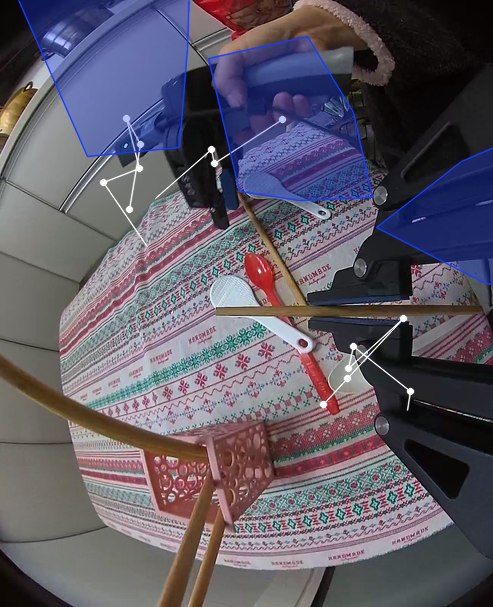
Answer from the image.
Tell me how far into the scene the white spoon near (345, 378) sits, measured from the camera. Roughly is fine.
195 millimeters

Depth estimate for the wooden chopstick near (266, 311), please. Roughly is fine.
140 millimeters

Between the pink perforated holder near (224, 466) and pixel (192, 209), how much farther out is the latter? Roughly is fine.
210 millimeters

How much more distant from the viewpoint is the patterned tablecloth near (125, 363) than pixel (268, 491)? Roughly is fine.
136 millimeters

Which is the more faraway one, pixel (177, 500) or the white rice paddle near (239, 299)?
the white rice paddle near (239, 299)

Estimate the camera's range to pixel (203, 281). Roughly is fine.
293 millimeters

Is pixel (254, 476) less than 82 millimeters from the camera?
no

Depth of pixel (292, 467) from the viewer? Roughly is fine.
192 millimeters

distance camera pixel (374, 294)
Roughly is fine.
71 millimeters

